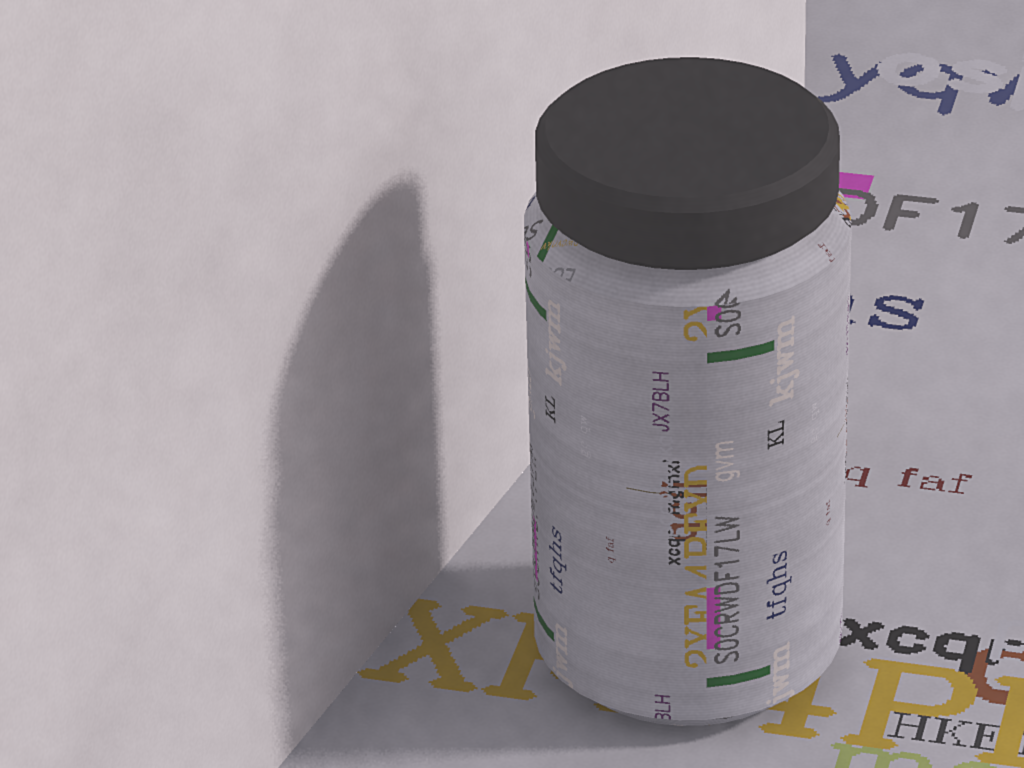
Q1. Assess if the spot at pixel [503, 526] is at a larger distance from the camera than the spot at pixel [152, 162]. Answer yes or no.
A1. Yes

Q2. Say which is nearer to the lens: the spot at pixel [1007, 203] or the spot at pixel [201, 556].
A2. The spot at pixel [201, 556]

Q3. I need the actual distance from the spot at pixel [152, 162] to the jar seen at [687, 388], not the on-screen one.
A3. 115 mm

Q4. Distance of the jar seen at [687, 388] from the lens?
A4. 758 mm

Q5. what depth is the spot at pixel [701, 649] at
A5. 790 mm

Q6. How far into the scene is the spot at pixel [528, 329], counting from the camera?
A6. 781 mm

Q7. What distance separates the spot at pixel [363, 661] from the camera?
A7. 826 mm

